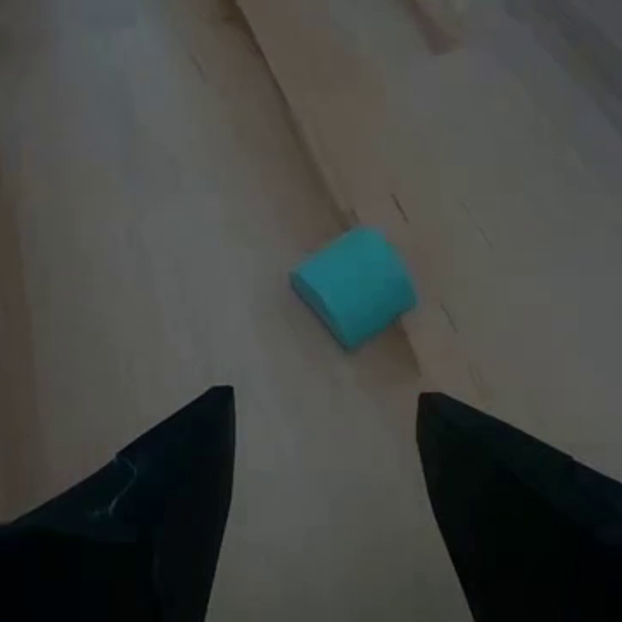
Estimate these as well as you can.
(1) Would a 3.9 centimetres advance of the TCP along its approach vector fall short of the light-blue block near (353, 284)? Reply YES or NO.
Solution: YES
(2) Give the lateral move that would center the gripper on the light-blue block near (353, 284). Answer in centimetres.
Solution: right 1.2 centimetres
